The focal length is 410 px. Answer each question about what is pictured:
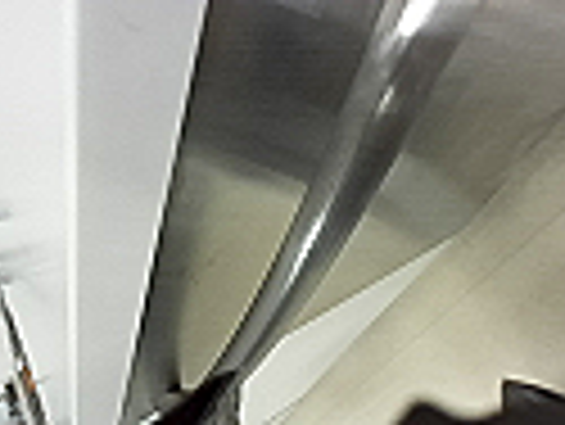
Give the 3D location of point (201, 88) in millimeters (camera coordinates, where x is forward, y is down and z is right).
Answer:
(151, -45, -29)

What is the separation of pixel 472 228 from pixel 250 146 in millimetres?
845

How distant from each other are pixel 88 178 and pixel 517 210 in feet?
2.861

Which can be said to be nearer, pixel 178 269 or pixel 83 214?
pixel 83 214

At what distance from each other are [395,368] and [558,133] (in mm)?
799

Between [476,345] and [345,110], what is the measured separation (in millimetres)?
999

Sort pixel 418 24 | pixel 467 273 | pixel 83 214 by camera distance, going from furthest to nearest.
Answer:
pixel 467 273
pixel 83 214
pixel 418 24

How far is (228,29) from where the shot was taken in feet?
0.459

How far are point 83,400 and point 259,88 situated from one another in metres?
0.254

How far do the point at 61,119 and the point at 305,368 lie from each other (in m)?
0.928

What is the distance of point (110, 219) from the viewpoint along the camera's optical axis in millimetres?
171

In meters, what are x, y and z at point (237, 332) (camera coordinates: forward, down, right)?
(0.234, 0.068, -0.025)

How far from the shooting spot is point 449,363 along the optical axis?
1.046m

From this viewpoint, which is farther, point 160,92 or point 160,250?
point 160,250

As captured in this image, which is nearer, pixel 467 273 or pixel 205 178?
pixel 205 178

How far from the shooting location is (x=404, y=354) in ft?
3.843

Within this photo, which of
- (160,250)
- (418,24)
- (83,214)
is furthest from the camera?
(160,250)

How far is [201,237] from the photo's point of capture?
0.728ft

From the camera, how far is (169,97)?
0.142m

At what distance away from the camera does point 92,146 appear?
0.458ft

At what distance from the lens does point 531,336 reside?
86.0 centimetres

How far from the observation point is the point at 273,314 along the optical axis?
209mm

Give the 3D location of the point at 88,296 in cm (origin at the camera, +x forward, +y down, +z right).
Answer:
(20.1, 4.0, -9.3)
